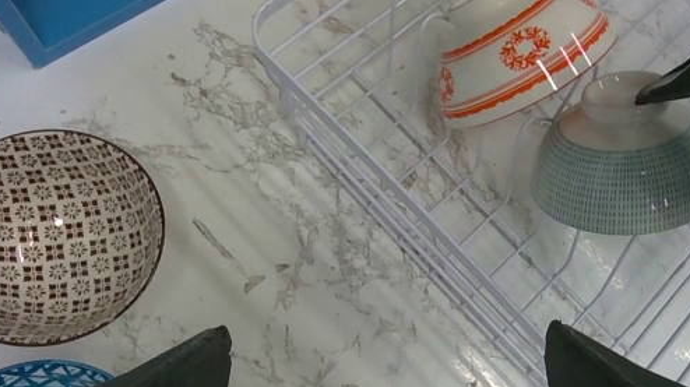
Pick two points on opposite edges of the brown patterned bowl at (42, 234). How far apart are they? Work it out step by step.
Physical span ≈ 11.5 cm
Opposite edges: (51, 130), (51, 344)
Span in pixels = 344 - 130 = 214 px
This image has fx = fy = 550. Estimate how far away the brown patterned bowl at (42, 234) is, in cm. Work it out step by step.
Depth = focal length × physical span / span in pixels = 550 × 11.5 / 214 = 29.6 cm
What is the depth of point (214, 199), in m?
0.36
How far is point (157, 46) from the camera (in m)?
0.38
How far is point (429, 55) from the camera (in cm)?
41.8
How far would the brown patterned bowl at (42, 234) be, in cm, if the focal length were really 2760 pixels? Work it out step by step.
Depth = focal length × physical span / span in pixels = 2760 × 11.5 / 214 = 148.3 cm
